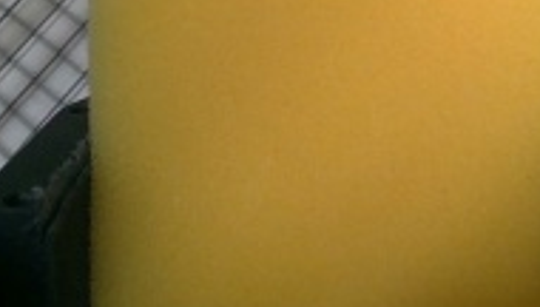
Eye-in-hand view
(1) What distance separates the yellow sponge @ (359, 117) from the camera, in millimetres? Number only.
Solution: 74
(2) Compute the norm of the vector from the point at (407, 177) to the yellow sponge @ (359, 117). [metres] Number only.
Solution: 0.009
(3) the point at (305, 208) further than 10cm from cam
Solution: No.
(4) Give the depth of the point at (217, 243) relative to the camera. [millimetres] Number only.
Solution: 76
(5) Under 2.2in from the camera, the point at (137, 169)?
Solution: No.
